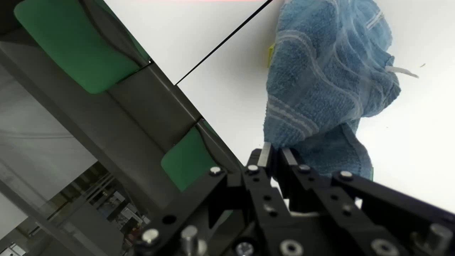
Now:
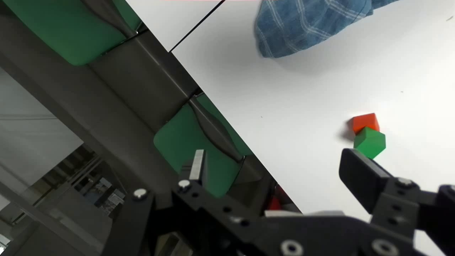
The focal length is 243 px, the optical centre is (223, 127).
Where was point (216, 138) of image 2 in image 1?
[222, 160]
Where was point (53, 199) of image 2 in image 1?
[67, 212]
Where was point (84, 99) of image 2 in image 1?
[100, 120]
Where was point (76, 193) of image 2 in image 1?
[90, 207]
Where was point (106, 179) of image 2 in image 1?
[119, 193]
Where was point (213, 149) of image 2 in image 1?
hidden
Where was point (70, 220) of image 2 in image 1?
[83, 234]
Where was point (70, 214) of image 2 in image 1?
[83, 228]
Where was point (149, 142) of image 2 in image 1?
[159, 161]
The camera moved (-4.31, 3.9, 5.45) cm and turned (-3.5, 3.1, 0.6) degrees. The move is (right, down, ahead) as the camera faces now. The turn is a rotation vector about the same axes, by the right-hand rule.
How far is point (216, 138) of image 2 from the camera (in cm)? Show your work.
Same point in image 1: (222, 160)
Lens distortion: small
Corrected for the turn = (222, 160) rotated by (3.5, -3.1, -0.6) degrees = (209, 145)
Shift in x = 209 - 216 = -7 px, too small to triangulate
Estimated depth ≈ 133.5 cm
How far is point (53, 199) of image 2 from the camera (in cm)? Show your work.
Same point in image 1: (67, 212)
Lens distortion: small
Corrected for the turn = (67, 212) rotated by (3.5, -3.1, -0.6) degrees = (52, 200)
Shift in x = 52 - 53 = -1 px, too small to triangulate
Estimated depth ≈ 374.0 cm
